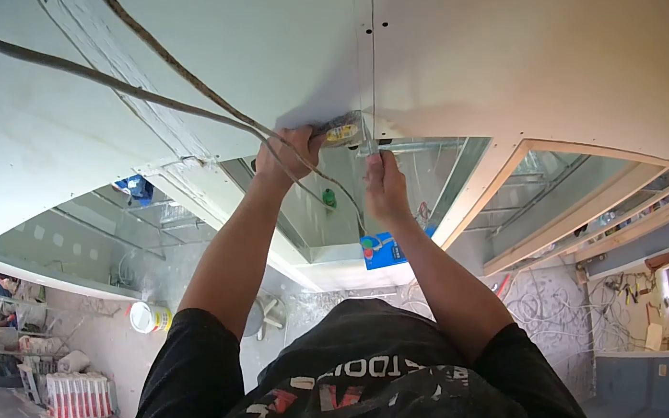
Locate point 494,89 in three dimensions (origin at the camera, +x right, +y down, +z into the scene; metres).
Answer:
(0.257, -0.205, 0.405)

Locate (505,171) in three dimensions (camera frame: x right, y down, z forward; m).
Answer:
(0.425, -0.108, 0.647)

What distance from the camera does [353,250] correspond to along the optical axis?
5.143 feet

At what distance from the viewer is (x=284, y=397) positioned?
0.22m

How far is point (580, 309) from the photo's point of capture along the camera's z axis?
2.27 metres

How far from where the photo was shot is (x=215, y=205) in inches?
29.54

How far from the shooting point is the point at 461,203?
34.04 inches

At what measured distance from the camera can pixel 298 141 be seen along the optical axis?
45.6cm

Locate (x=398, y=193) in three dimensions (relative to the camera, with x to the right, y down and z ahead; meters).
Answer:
(0.099, -0.026, 0.454)

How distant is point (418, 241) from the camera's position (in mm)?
435

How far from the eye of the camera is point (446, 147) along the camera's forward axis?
1080 mm

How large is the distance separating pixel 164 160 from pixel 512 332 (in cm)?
68.0

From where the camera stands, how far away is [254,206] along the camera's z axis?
0.40m

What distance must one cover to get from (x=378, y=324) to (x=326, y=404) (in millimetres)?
130
